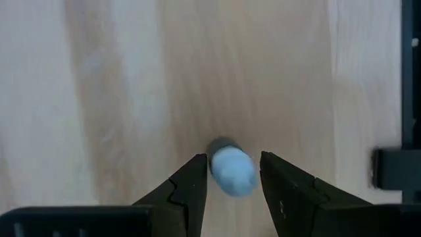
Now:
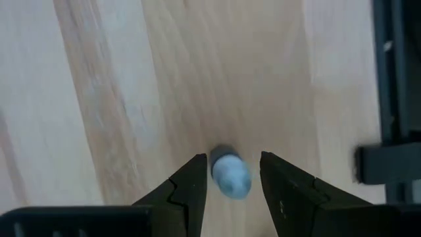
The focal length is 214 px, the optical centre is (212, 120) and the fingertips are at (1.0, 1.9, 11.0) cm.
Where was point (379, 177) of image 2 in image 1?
[397, 182]
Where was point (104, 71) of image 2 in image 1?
[107, 43]
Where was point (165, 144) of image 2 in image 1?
[167, 135]
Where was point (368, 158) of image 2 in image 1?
[386, 161]
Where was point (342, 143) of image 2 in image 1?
[360, 143]
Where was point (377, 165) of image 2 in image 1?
[395, 169]
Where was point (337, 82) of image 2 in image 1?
[359, 78]
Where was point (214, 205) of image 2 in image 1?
[215, 204]
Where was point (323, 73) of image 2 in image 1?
[345, 67]
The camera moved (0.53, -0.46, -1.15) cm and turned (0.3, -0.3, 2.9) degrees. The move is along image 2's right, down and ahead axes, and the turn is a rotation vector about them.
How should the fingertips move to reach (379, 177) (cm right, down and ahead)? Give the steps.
In image 1: (397, 182)
Lens distortion: small
With the camera's turn undone = (397, 182) rotated by (-0.3, 0.3, -2.9) degrees = (402, 174)
Parallax in x = 402 − 379 = 23 px
Pixels from centre = 402 − 212 = 190 px
Depth = (focal length × move right − pixels from centre × move ahead) ÷ parallax = (214 × 0.53 − 190 × (-1.15)) ÷ 23 = (113.42 − (-218.5)) ÷ 23 = 331.92 ÷ 23 = 14.4 cm
Right of the camera ≈ 11.5 cm
Down from the camera ≈ 3.9 cm
From the fingertips = (right, down, depth) − fingertips = (11.5, 3.9, 14.4) − (1.0, 1.9, 11.0) = (10.5, 2.0, 3.4) cm
Between the fingers? no
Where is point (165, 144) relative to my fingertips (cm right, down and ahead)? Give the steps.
In image 1: (167, 135)
Lens distortion: small
With the camera's turn undone = (167, 135) rotated by (-0.3, 0.3, -2.9) degrees = (169, 138)
Parallax in y = 138 − 144 = -6 px, too small to triangulate
Depth by eye ≈ 13.0 cm
Right of the camera = (x − centre x) × depth ÷ focal length = (165 − 212) × 13.0 ÷ 214 = -2.9 cm
Down from the camera = (y − centre y) × depth ÷ focal length = (144 − 120) × 13.0 ÷ 214 = 1.5 cm
From the fingertips = (right, down, depth) − fingertips = (-2.9, 1.5, 13.0) − (1.0, 1.9, 11.0) = (-3.9, -0.4, 2.0) cm
Between the fingers? no
